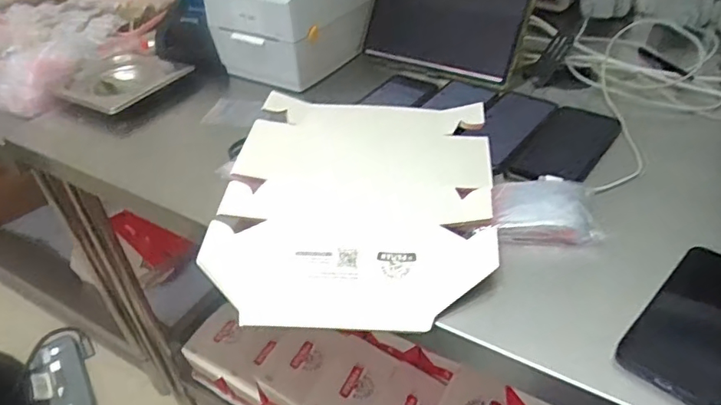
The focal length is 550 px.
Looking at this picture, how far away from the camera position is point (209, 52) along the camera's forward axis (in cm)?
88.0

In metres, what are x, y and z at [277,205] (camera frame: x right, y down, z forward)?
(-0.087, 0.003, 0.581)

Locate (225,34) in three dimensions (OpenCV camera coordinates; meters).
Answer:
(-0.196, -0.244, 0.802)

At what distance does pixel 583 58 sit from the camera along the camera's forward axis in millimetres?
775

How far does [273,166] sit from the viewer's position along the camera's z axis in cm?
62.5

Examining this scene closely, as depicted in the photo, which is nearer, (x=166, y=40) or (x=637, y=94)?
(x=637, y=94)

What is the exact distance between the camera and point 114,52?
2.936 feet

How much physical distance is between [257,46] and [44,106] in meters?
0.341

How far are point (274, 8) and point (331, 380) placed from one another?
63.9 cm

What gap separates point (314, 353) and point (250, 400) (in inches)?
6.66

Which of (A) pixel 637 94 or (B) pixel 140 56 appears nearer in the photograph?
(A) pixel 637 94

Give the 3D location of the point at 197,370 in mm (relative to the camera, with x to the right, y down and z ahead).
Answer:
(-339, 349, 1153)

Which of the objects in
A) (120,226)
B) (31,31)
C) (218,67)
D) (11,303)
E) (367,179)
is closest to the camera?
(367,179)

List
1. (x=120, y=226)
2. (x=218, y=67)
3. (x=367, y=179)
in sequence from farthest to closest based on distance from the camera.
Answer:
(x=120, y=226), (x=218, y=67), (x=367, y=179)

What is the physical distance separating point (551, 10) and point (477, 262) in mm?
663

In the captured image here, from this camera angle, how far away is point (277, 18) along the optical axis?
2.443ft

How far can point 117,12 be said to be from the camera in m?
1.131

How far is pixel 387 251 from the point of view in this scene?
0.529 meters

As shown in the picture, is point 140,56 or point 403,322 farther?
point 140,56

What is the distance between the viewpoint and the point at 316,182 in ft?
2.014

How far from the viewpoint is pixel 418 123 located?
2.284 ft

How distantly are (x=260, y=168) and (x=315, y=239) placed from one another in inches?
4.95

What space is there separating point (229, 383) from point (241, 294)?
0.657 meters
